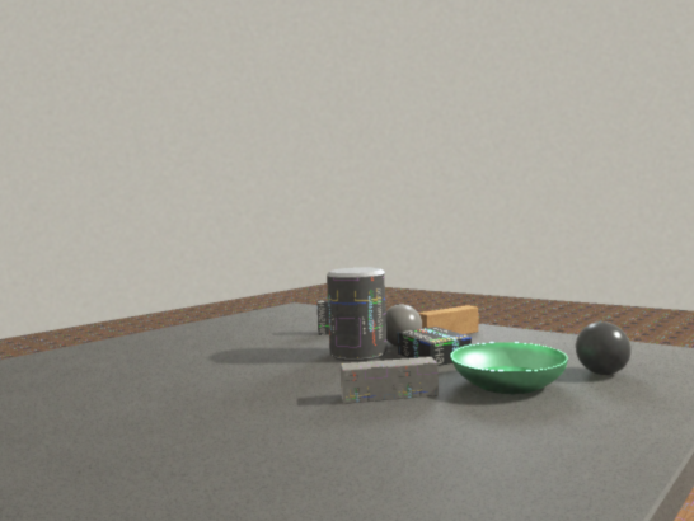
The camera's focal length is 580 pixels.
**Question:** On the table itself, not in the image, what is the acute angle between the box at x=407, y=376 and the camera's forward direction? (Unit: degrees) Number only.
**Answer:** 84

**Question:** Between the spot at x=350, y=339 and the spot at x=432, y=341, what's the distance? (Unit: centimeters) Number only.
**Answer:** 10.2

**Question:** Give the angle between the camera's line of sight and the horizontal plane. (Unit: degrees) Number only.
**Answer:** 5

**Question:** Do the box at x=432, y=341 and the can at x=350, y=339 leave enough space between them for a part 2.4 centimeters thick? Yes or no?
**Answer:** no

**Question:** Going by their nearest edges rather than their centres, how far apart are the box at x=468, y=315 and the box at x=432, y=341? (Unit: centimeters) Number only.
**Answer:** 3.8

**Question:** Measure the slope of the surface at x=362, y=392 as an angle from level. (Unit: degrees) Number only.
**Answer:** 90

